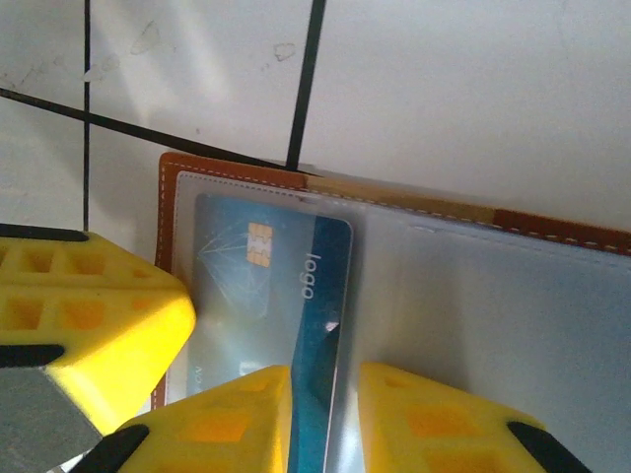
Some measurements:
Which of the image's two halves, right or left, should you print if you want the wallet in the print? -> Right
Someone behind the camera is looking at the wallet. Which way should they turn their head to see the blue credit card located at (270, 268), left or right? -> Left
